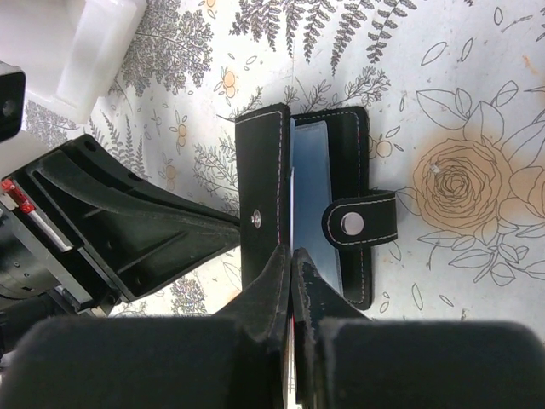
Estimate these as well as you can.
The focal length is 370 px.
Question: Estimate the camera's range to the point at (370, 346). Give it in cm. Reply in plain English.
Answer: Seen from the camera, the point at (370, 346) lies at a depth of 3.1 cm.

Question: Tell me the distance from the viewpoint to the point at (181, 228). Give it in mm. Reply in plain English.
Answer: The distance from the camera to the point at (181, 228) is 230 mm.

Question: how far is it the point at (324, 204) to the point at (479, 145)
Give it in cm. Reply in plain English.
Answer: distance from the point at (324, 204) to the point at (479, 145) is roughly 7.0 cm

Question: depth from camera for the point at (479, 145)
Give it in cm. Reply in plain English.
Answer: From where the picture was taken, the point at (479, 145) is about 14.7 cm away.

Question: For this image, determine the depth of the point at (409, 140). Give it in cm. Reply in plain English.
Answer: The point at (409, 140) lies at roughly 16.6 cm from the camera.

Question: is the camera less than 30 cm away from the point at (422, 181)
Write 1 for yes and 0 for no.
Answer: 1

